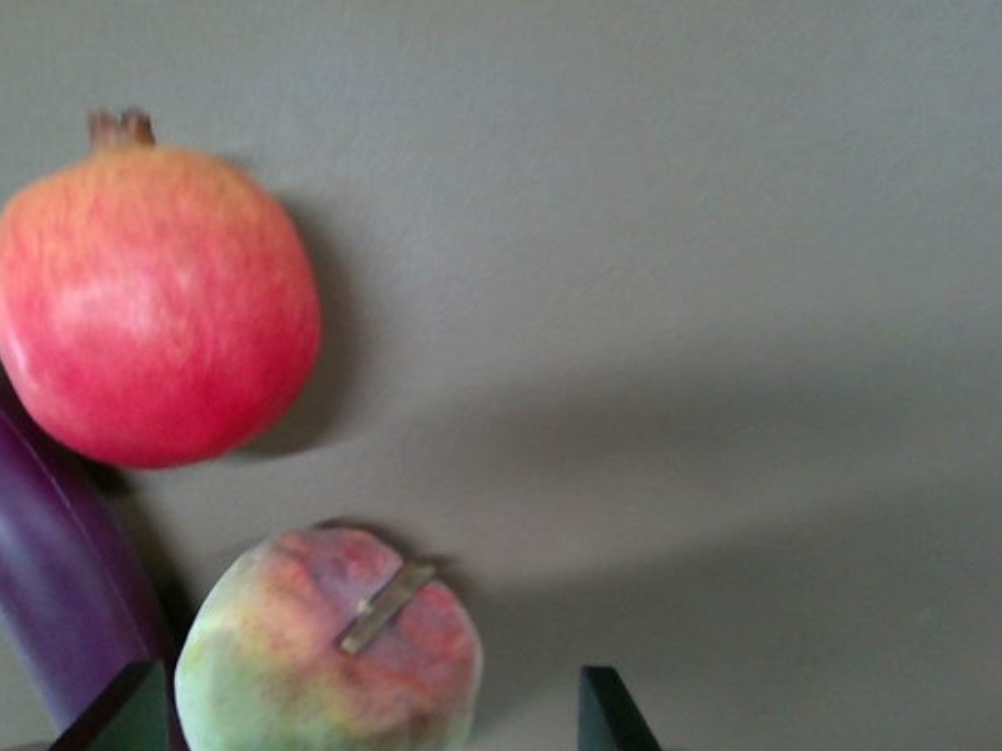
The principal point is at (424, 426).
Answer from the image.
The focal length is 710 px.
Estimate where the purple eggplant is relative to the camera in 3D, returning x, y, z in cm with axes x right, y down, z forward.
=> (-11.2, 2.0, 19.1)
